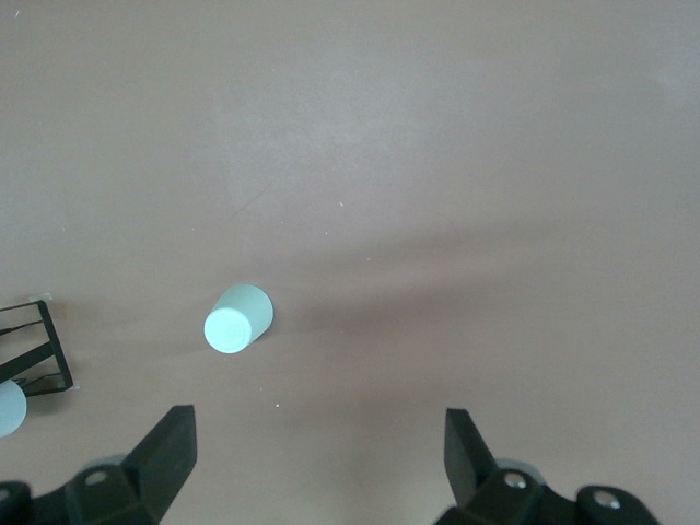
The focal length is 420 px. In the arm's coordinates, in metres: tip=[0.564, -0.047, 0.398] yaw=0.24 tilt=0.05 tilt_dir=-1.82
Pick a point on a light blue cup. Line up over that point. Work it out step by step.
Light blue cup: at (242, 314)
Where the gripper would land: (349, 260)
Offset right in the image ≈ -0.123 m
Offset up in the image ≈ -0.051 m
Image right, in the arm's axes = (cos(yaw), sin(yaw)) = (cos(0.24), sin(0.24)) = (0.971, 0.238)
Image up, in the arm's axes = (-sin(yaw), cos(yaw)) = (-0.238, 0.971)
Move = offset right × image right + offset up × image up = -0.123 × (0.971, 0.238) + (-0.051) × (-0.238, 0.971) = (-0.107, -0.079) m
New position = tip + move = (0.564, -0.047) + (-0.107, -0.079) = (0.457, -0.126) m
Length of the move = √((-0.107)² + (-0.079)²) = 0.133 m
Already lined up (within 0.02 m)? 0.133 ≥ 0.02, so no
